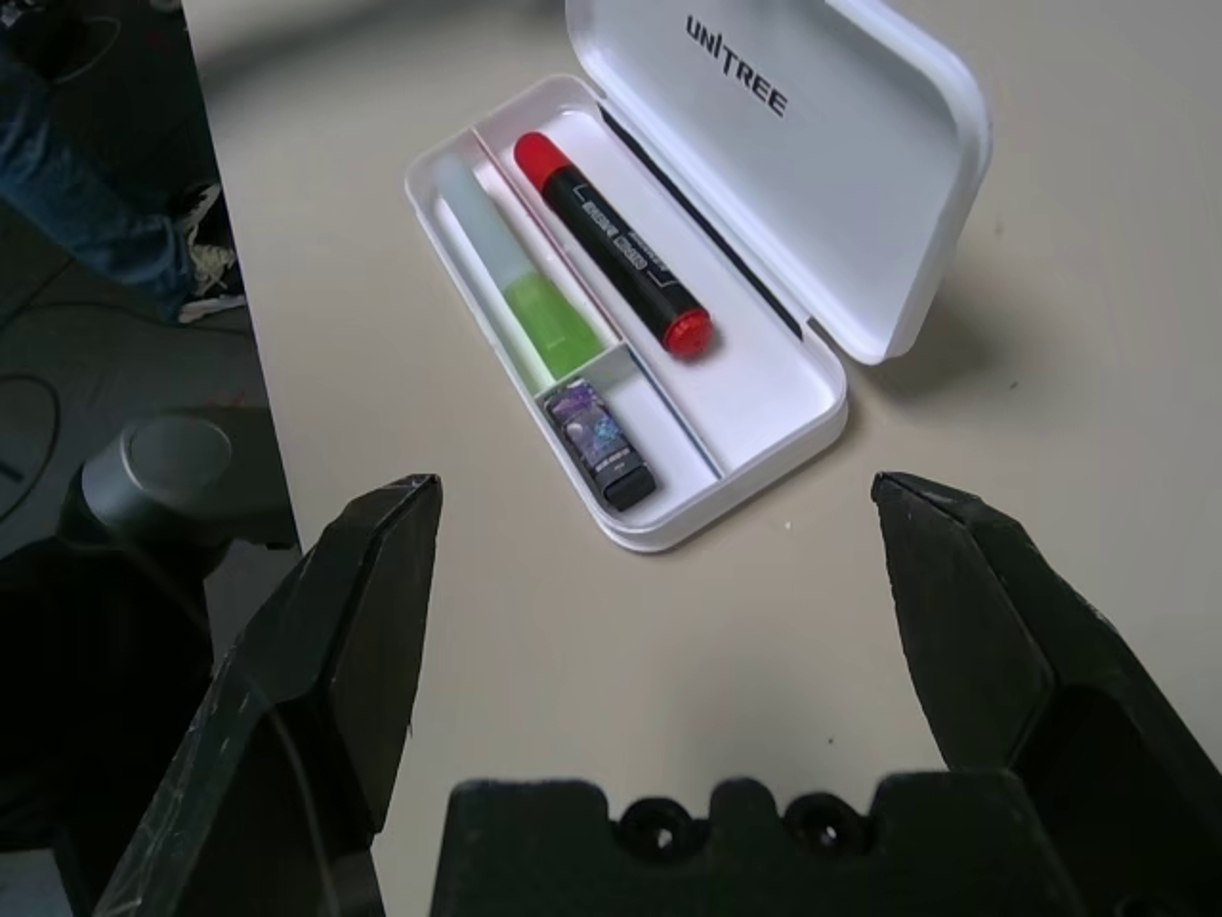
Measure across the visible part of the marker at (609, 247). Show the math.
Actual size ≈ 1.7 cm
Opposite edges: (594, 261), (631, 229)
Size in pixels = √((631 − 594)² + (261 − 229)²) = 49 px
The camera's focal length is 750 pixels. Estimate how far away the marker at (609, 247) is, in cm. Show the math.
Distance from the camera = focal length × actual size / size in pixels = 750 × 1.7 / 49 = 26.0 cm
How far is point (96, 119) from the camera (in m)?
1.767
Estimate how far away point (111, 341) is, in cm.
149.7
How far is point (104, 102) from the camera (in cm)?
179.7
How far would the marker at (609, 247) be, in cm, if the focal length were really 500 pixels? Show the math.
Distance from the camera = focal length × actual size / size in pixels = 500 × 1.7 / 49 = 17.3 cm
